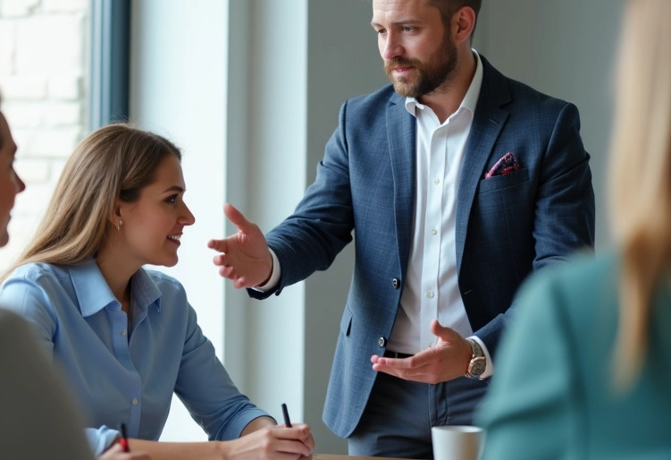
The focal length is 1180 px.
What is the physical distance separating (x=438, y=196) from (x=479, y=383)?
1.58ft

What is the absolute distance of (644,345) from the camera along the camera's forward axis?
879 millimetres

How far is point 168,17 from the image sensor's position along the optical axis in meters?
3.86

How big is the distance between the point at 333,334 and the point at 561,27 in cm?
171

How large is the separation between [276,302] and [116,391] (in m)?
1.45

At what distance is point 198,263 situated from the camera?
3804 mm

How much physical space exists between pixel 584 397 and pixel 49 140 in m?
2.97

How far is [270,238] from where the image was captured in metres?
2.98

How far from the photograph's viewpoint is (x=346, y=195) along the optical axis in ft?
10.3

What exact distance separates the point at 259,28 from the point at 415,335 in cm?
141

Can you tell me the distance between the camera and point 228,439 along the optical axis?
2585 mm

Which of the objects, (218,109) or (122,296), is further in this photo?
(218,109)

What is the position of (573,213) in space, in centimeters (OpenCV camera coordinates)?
(57, -4, 286)

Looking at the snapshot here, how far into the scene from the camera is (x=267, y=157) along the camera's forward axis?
3.85 metres

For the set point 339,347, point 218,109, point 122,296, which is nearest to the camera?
point 122,296

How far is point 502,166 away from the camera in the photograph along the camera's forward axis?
2.90 m

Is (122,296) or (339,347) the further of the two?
(339,347)

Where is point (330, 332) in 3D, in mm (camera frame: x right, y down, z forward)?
(-18, 341, 3931)

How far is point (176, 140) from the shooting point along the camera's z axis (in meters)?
3.83

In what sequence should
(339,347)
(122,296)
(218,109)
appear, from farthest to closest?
1. (218,109)
2. (339,347)
3. (122,296)

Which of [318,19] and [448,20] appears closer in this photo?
[448,20]

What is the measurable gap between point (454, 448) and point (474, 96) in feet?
4.57

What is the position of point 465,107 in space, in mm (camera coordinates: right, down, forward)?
(332, -313, 3020)
